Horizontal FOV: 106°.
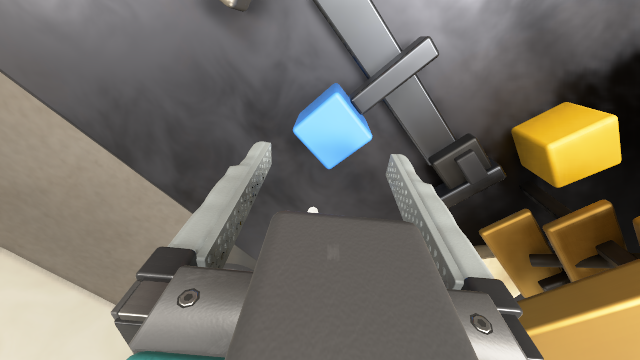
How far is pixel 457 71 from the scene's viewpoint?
0.218 metres

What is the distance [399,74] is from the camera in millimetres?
193

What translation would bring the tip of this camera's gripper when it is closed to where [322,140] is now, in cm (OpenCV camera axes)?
(-0.5, -1.9, 3.5)

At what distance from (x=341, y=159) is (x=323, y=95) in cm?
5.9

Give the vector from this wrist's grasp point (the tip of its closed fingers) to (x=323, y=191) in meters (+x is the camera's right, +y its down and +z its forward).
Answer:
(-0.003, 0.028, 0.121)

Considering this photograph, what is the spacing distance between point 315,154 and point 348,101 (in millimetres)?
52

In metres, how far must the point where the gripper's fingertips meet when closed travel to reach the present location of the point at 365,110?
0.069

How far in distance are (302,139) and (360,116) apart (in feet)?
0.181

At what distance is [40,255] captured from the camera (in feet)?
5.126

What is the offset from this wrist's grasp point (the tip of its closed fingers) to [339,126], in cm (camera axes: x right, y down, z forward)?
(0.9, -2.9, 2.9)

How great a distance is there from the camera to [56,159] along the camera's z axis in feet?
3.908

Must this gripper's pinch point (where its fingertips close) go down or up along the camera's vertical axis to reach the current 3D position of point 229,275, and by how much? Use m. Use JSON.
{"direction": "down", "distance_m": 0.039}

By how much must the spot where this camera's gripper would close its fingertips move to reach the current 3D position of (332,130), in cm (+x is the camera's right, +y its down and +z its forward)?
(0.3, -2.6, 3.1)

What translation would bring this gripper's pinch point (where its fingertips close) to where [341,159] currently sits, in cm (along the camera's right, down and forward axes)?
(1.2, -0.3, 4.4)

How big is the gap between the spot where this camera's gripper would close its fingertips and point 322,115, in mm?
45

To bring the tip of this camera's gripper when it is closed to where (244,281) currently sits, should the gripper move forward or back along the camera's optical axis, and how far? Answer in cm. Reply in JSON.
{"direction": "back", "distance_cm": 10.8}

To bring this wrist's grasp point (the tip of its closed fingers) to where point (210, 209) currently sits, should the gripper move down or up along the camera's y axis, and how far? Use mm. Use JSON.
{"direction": "down", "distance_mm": 26}

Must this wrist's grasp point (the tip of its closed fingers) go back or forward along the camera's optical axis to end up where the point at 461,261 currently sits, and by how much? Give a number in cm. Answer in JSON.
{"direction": "back", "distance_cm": 8.4}

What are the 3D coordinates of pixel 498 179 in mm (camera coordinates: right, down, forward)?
(175, 0, 237)

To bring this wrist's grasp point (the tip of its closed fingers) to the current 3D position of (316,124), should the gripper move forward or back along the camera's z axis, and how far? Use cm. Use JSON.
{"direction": "forward", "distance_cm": 2.9}
